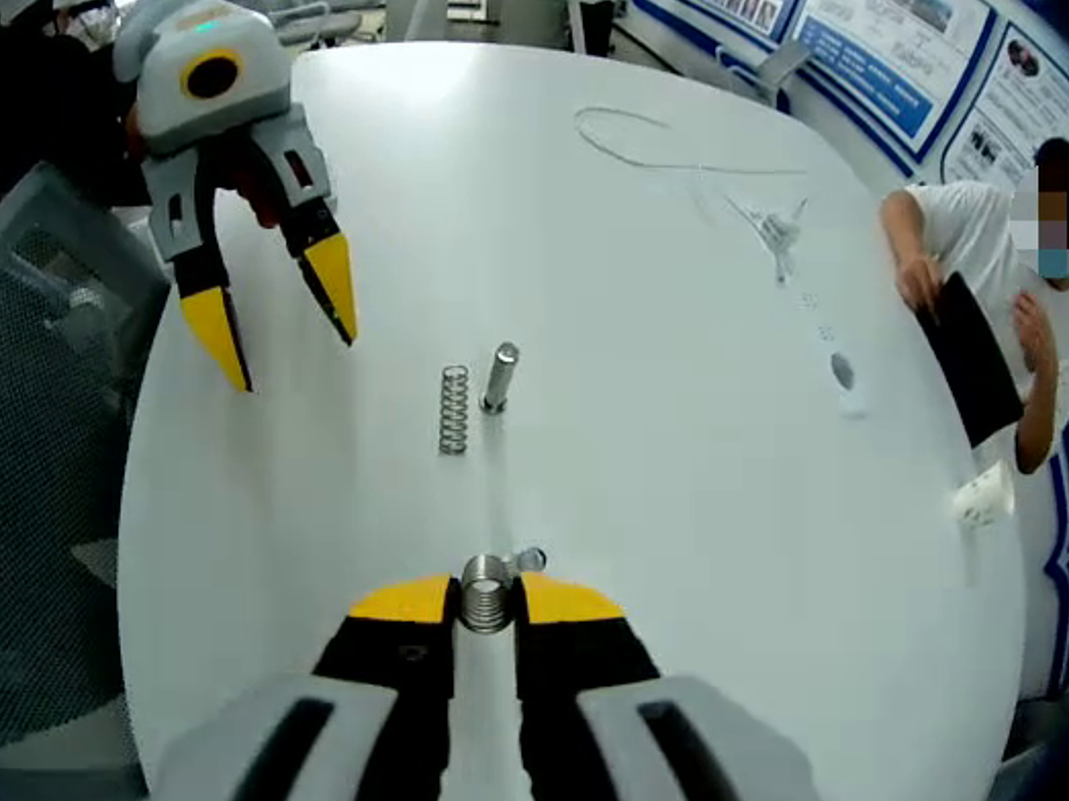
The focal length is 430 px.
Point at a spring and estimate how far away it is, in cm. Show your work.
Location: (454, 385)
Opposite edges: (454, 366), (454, 454)
Size in pixels = 454 − 366 = 88 px
Actual size ≈ 5.4 cm
Depth = focal length × actual size / size in pixels = 430 × 5.4 / 88 = 26.4 cm
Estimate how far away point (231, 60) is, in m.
0.12
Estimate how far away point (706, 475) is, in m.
0.25
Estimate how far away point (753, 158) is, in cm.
51.1
